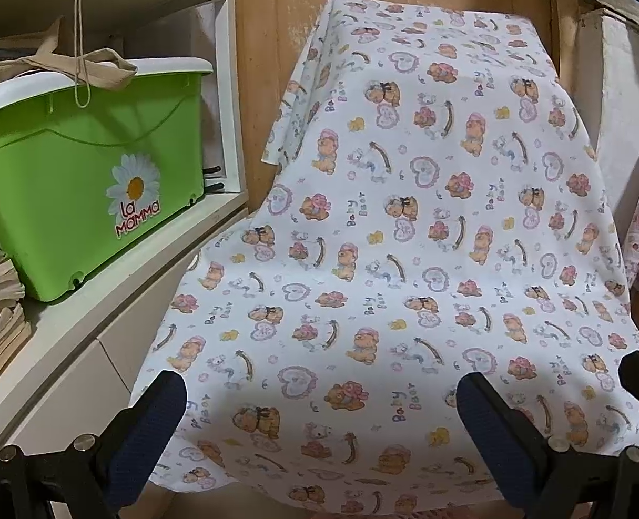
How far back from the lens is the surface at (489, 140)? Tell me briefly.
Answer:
Somewhere near 30.8 centimetres.
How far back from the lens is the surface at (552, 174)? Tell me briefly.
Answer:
Somewhere near 30.7 centimetres.
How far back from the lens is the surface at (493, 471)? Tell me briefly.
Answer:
Somewhere near 6.8 centimetres.
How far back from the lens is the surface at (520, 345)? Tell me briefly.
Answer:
Somewhere near 27.3 centimetres.
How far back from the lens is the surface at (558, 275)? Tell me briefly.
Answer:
Somewhere near 35.4 centimetres.
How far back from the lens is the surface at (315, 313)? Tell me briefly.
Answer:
Somewhere near 33.1 centimetres.
